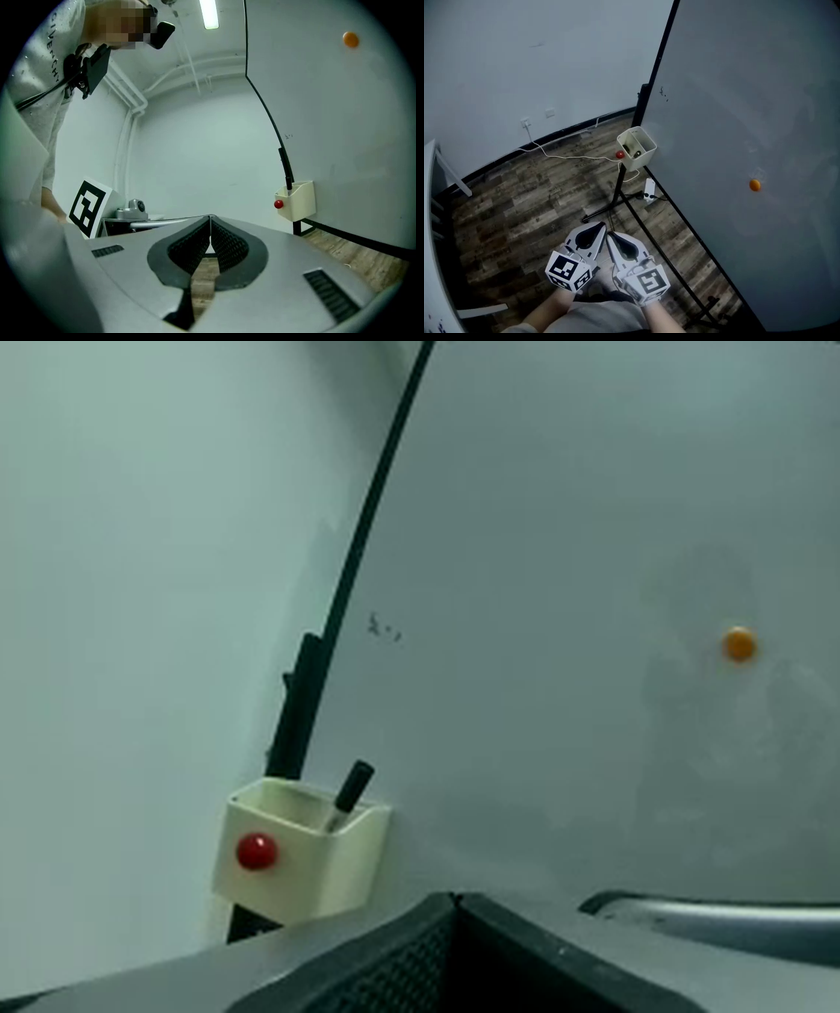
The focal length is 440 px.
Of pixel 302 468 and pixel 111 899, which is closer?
pixel 111 899

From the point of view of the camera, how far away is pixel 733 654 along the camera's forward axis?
0.41 m

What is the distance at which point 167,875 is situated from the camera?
1647mm

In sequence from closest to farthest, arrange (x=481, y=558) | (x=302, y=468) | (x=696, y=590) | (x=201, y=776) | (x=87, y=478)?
(x=696, y=590) → (x=481, y=558) → (x=87, y=478) → (x=201, y=776) → (x=302, y=468)

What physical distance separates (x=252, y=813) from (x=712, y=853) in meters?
0.44

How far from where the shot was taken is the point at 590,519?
1.663 ft

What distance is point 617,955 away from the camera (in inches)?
2.78

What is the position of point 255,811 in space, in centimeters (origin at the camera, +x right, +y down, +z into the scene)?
(-15.4, 12.4, 39.5)

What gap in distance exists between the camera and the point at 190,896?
1755mm

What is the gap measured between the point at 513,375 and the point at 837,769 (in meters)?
0.71

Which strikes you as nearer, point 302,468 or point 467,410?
point 467,410

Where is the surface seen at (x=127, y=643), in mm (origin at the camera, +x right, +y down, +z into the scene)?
(-1057, -124, 1470)

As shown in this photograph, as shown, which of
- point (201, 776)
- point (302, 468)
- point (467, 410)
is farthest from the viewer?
point (302, 468)

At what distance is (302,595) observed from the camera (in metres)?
2.36

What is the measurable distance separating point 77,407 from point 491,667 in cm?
160.8

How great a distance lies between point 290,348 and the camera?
1997 millimetres

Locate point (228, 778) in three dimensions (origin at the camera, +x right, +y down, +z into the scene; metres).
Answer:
(-0.888, 0.467, 1.960)

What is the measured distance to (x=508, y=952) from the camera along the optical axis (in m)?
0.08

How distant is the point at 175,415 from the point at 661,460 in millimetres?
1776

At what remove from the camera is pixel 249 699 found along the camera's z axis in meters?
2.06

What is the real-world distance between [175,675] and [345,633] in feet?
4.68

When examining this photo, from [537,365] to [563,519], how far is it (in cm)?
32.6

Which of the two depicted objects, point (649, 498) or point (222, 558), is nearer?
point (649, 498)
